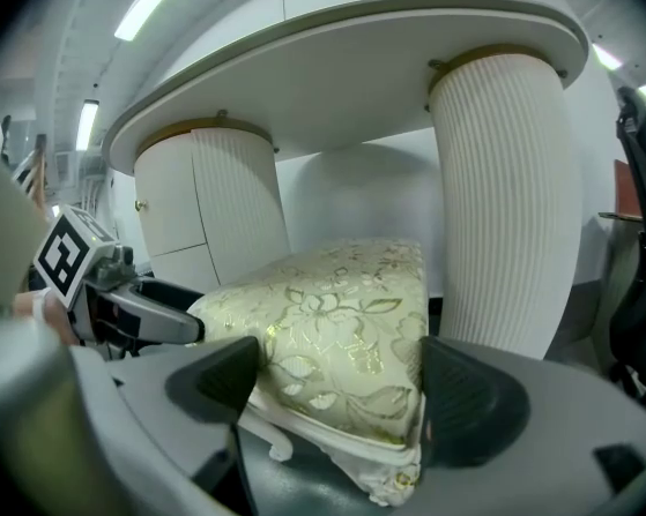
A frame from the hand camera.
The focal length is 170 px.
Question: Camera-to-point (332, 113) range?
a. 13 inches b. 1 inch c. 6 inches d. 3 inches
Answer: a

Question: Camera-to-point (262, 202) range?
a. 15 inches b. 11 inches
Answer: a

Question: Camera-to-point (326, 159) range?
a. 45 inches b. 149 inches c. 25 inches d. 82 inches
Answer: c

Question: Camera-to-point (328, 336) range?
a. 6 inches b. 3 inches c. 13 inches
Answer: b

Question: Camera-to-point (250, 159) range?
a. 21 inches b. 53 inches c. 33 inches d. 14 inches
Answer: d

